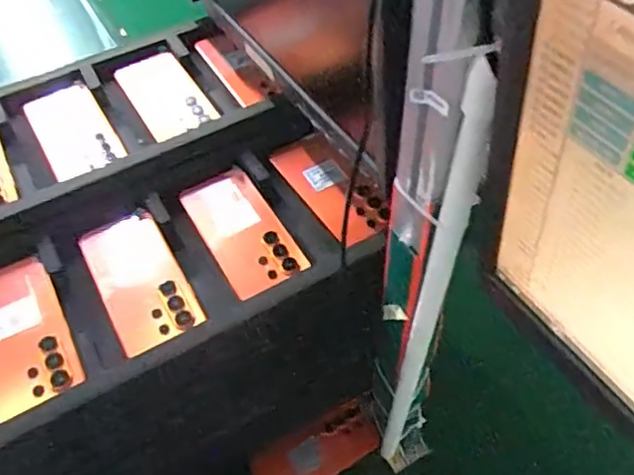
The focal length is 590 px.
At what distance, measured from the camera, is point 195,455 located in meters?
0.648

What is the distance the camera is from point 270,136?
0.713 metres

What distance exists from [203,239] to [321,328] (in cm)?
15.9

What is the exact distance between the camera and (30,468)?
0.520m

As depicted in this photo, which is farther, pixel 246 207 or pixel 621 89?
pixel 246 207

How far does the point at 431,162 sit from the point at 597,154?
0.521ft

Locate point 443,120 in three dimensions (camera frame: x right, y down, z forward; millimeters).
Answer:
(83, -76, 384)

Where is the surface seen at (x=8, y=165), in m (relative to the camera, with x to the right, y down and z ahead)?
(-0.344, -0.080, 0.667)

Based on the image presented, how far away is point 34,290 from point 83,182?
13.0 cm

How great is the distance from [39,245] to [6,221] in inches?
1.57

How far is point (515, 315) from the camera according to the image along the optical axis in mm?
743

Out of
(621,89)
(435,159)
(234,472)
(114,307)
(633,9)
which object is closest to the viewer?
(633,9)

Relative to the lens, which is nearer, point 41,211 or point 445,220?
point 445,220

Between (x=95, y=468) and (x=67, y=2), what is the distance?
1703mm

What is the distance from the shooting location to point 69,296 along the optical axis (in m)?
0.584

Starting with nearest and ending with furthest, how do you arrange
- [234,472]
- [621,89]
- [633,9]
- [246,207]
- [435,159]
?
[633,9], [621,89], [435,159], [246,207], [234,472]

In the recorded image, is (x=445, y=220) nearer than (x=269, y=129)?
Yes

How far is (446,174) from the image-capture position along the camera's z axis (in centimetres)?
41.6

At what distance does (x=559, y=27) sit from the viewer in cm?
24.7

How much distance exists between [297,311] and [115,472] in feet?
0.807

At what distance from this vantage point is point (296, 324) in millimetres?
580

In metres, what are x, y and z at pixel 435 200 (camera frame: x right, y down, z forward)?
(0.088, -0.027, 0.435)

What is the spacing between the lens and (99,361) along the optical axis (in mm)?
530
